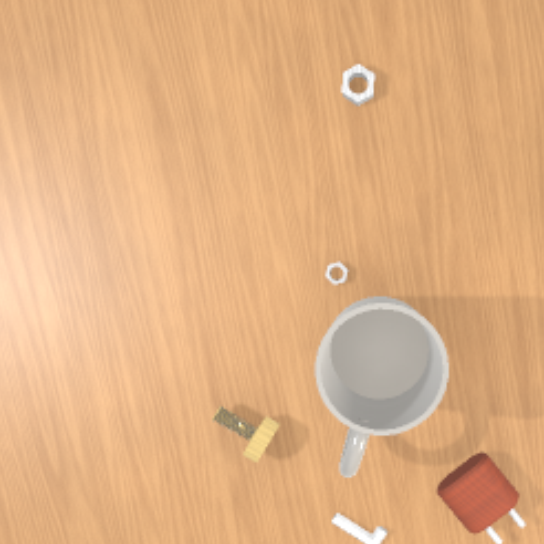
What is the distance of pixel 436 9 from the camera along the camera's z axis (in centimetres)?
46.0

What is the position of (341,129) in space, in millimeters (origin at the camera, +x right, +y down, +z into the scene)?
(46, -86, 467)

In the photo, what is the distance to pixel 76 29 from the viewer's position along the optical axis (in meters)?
0.489

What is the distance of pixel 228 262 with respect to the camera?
47.7cm

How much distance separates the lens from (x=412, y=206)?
0.461m

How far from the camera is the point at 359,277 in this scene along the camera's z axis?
0.466 meters

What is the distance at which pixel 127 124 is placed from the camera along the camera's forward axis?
0.486 meters

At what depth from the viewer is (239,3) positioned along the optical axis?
1.561ft

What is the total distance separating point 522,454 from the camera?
1.479 ft

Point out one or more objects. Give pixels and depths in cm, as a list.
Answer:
- charger (480, 496): 43.0 cm
- mug (379, 372): 46.0 cm
- bolt (248, 432): 45.6 cm
- hex key (359, 531): 45.9 cm
- nut (357, 74): 46.0 cm

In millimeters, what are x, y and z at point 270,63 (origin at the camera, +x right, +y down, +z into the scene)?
(3, -125, 473)
